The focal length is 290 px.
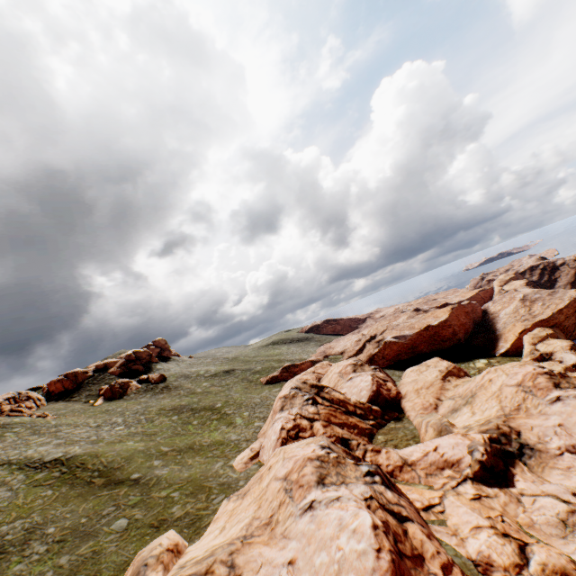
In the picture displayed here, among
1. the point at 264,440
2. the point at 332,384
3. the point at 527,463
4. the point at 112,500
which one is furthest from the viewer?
the point at 332,384

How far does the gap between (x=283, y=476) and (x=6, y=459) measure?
34274mm

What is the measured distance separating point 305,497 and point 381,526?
18.1ft

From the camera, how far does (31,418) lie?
46.6 metres

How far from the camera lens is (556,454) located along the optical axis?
80.5ft

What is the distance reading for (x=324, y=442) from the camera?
77.5ft

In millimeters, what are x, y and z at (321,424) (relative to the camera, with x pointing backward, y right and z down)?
(-32188, 3772, 15239)

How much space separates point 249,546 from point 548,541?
19.2 meters

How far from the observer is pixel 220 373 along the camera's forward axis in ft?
232

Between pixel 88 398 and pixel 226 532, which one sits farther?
pixel 88 398

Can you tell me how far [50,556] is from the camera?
2112 centimetres

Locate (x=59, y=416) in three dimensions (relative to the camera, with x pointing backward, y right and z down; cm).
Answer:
(-4991, -3954, 2222)

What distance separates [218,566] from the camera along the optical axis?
1644 cm

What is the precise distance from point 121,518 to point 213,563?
13.2m

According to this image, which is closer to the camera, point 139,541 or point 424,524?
point 424,524

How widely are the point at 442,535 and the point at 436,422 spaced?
13417mm

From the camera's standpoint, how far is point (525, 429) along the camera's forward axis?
91.5ft

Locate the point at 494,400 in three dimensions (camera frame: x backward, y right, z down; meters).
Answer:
(-32.84, 23.56, 12.88)

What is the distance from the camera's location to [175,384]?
64.0 m

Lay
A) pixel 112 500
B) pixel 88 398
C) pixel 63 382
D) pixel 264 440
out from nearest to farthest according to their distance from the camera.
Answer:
1. pixel 112 500
2. pixel 264 440
3. pixel 88 398
4. pixel 63 382

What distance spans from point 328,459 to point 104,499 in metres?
22.0

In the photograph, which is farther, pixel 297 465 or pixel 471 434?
pixel 471 434

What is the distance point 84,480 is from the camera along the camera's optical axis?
29.6 meters
